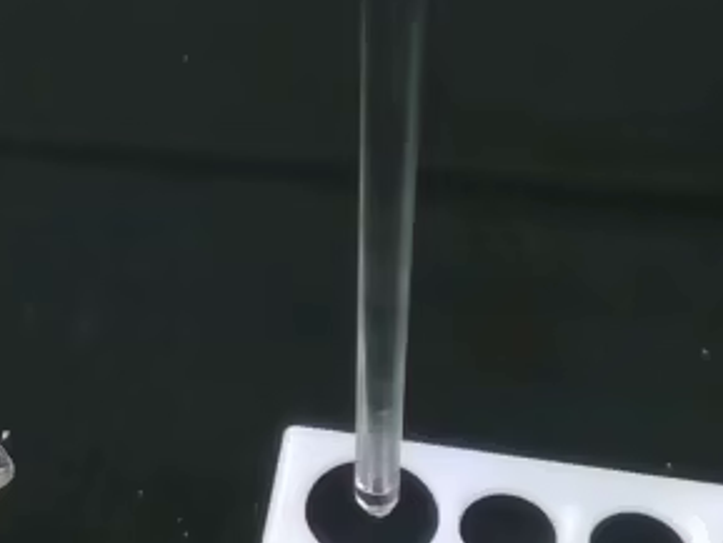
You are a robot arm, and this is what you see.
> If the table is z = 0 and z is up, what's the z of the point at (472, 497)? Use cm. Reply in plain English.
Its height is 7.4cm.
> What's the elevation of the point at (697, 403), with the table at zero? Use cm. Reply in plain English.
Its height is 0.0cm.
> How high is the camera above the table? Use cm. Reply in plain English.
It's 38.1cm up.
